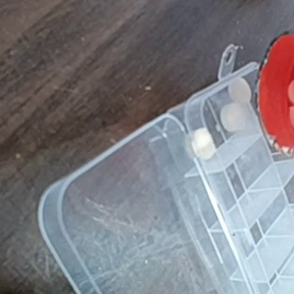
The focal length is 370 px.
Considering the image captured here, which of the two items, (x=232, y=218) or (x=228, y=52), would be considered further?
(x=228, y=52)

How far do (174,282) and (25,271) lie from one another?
54 mm

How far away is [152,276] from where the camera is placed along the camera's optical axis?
4.69 inches

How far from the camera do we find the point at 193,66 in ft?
0.507

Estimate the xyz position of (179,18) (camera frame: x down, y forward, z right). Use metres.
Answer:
(-0.056, 0.155, 0.015)

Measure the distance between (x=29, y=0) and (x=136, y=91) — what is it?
5.0 cm

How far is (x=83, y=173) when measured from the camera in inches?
4.43

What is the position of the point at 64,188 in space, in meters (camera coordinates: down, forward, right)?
(0.013, 0.108, -0.025)

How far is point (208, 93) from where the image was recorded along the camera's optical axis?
0.452 feet

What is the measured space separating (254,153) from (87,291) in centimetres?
9.1

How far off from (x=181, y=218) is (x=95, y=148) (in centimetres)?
4.0

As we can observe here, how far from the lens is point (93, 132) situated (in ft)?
0.387

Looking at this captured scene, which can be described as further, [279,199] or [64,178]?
[279,199]

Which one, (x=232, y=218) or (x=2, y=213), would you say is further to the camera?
(x=232, y=218)

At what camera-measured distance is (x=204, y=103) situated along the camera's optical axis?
0.136 m

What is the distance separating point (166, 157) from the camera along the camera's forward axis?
131mm

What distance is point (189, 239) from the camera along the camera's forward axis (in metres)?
0.131
